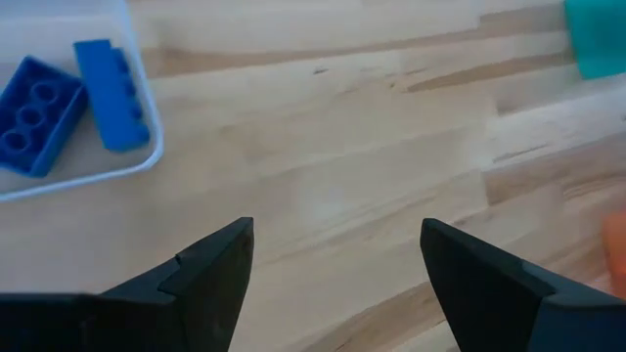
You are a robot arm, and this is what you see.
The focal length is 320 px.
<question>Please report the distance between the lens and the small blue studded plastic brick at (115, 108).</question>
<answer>186 mm</answer>
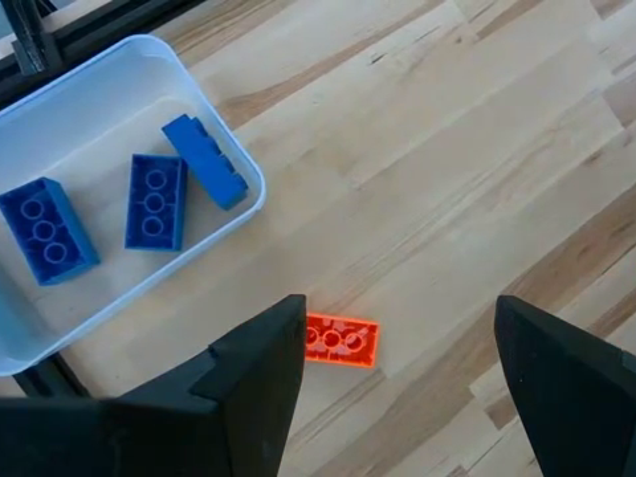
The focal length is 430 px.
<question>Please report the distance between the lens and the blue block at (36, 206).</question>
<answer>278 mm</answer>
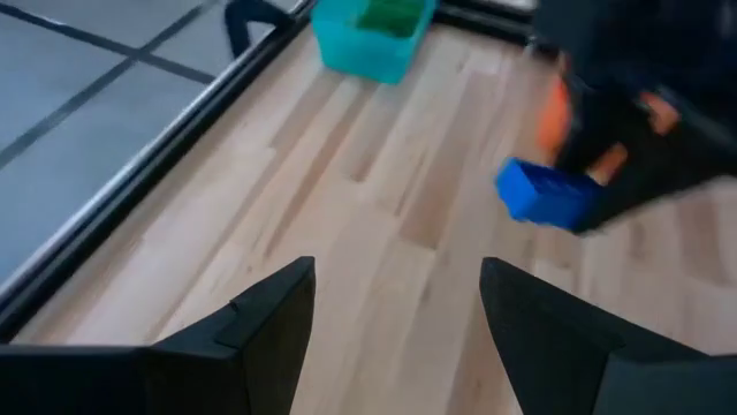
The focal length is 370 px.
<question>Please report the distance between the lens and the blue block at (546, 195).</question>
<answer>183 mm</answer>
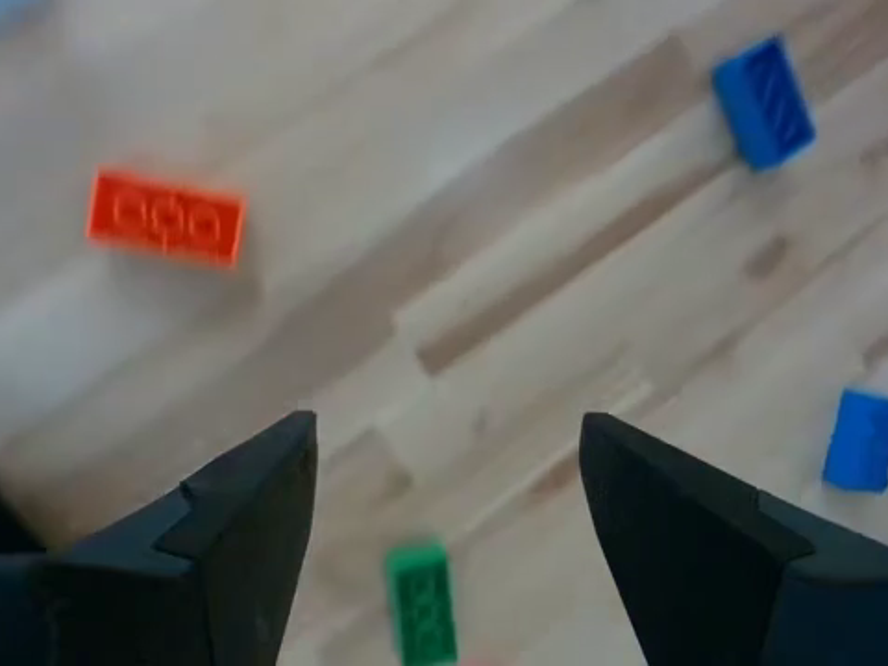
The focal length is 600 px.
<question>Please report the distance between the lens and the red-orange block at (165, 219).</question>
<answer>267 mm</answer>
